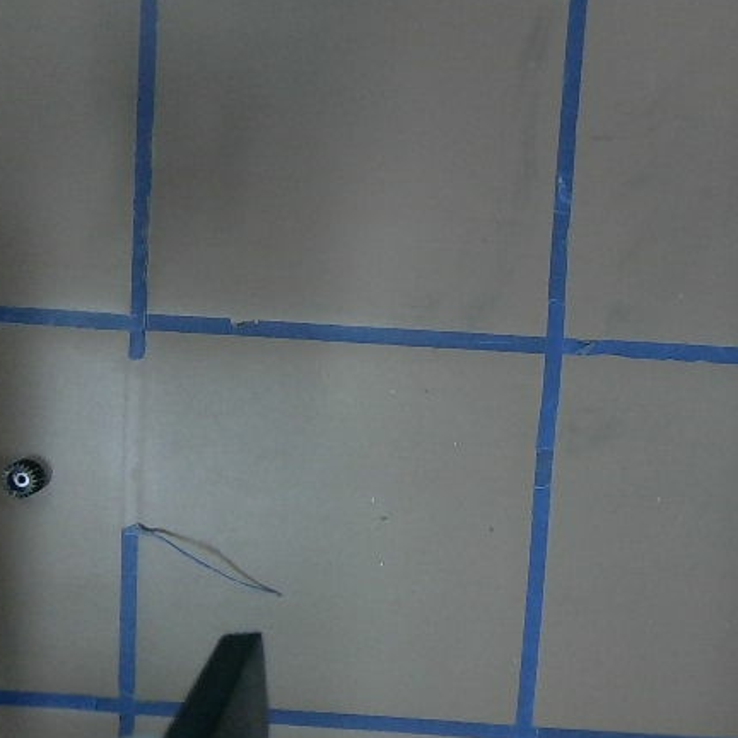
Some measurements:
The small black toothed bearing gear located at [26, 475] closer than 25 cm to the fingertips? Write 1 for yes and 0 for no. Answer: 0
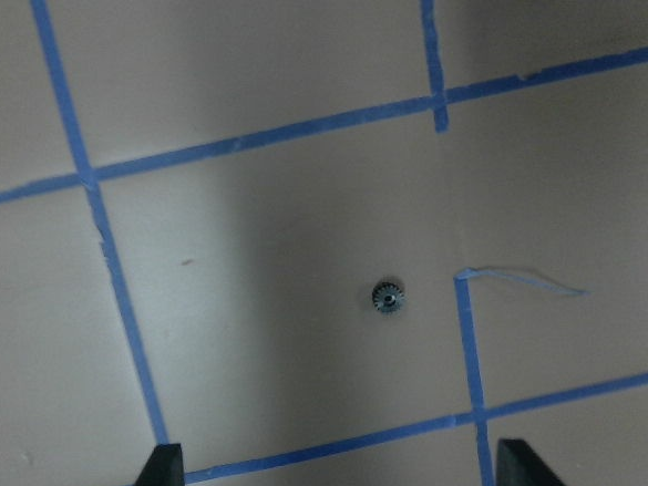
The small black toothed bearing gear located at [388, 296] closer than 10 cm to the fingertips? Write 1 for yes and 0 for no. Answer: 0
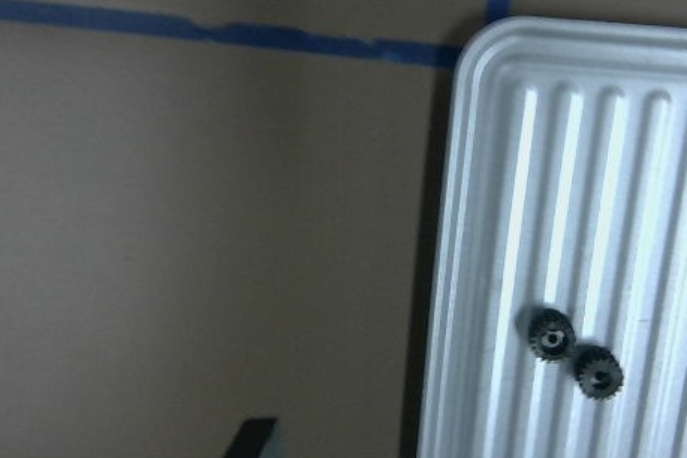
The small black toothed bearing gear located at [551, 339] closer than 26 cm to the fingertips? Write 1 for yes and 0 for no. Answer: 1
